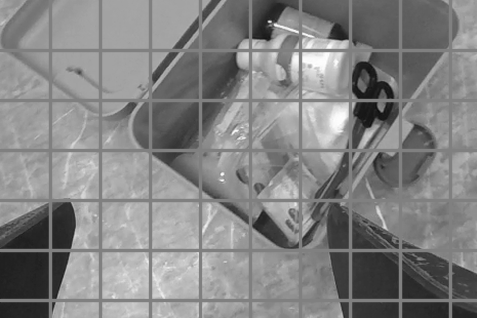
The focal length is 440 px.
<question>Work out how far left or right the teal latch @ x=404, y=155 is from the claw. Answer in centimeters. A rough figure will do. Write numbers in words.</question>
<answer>right: fourteen centimetres</answer>
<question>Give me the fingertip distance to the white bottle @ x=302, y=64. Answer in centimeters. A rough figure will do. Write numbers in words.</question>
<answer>twenty-five centimetres</answer>
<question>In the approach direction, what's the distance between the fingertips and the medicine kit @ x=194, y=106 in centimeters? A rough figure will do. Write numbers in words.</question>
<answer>twenty-one centimetres</answer>
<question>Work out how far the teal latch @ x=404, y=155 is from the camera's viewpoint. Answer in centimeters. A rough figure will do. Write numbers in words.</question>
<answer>thirty-one centimetres</answer>
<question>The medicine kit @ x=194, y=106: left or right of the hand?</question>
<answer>left</answer>
